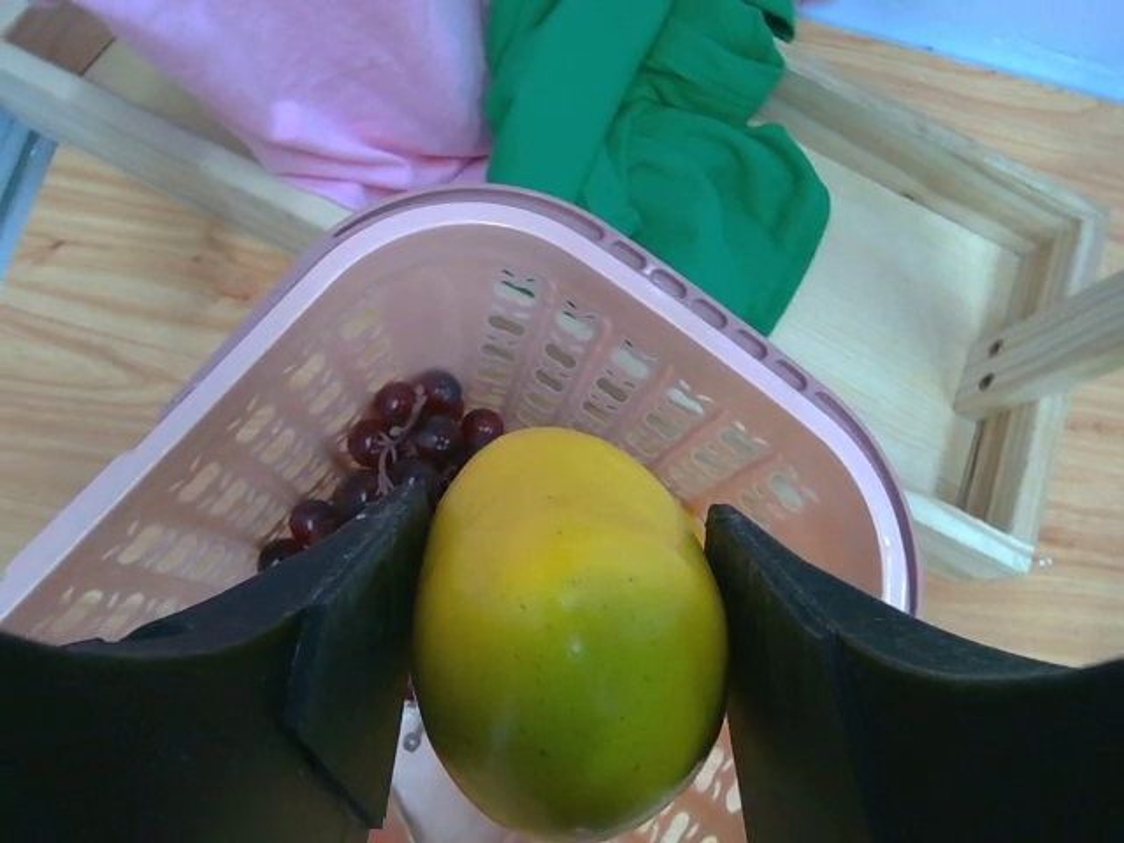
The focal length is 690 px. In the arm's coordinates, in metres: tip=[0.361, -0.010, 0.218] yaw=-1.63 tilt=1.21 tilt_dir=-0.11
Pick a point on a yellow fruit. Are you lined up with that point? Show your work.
Yellow fruit: at (571, 622)
Spot straight below the gripper: (569, 513)
Offset right in the picture: about -0.007 m
Offset up in the picture: about -0.025 m
Picture right, in the arm's axes = (cos(yaw), sin(yaw)) = (cos(-1.63), sin(-1.63)) = (-0.059, -0.998)
Picture up, in the arm's axes = (-sin(yaw), cos(yaw)) = (0.998, -0.059)
Move = offset right * picture right + offset up * picture up = -0.007 * (-0.059, -0.998) + (-0.025) * (0.998, -0.059) = (-0.025, 0.008) m
Target = tip + move = (0.361, -0.010) + (-0.025, 0.008) = (0.336, -0.002) m
Distance to move = sqrt((-0.025)^2 + 0.008^2) = 0.026 m
Lined up (within 0.02 m)? 0.026 >= 0.02, so no
